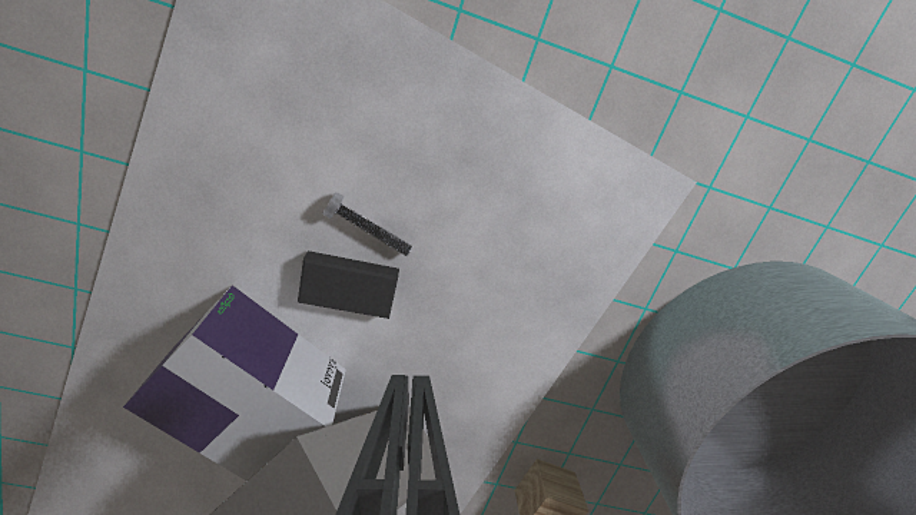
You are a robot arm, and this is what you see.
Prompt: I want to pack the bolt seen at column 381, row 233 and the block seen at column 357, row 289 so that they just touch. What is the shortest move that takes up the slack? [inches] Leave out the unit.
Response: 0.3

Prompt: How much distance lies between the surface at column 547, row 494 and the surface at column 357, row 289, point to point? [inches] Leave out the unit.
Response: 5.9

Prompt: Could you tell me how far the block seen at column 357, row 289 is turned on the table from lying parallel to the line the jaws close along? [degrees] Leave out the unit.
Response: 12

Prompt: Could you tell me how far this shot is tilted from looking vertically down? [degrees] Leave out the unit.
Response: 23

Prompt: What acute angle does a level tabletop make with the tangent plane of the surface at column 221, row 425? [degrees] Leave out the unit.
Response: 0

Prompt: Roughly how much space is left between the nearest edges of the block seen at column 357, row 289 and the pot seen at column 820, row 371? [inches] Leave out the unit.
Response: 5.0

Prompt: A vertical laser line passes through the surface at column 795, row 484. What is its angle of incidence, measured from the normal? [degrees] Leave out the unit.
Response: 89

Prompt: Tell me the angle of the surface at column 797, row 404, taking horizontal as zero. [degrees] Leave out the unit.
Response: 0

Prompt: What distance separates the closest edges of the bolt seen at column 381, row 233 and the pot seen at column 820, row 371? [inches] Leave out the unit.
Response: 5.0

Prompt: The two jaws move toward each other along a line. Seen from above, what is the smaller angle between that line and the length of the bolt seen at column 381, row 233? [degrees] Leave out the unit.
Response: 33

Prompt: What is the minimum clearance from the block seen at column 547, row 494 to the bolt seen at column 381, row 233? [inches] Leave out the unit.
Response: 5.8

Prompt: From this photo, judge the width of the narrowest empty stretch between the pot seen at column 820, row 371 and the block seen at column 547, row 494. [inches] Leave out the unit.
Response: 1.6

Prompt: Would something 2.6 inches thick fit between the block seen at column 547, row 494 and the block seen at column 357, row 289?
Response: yes

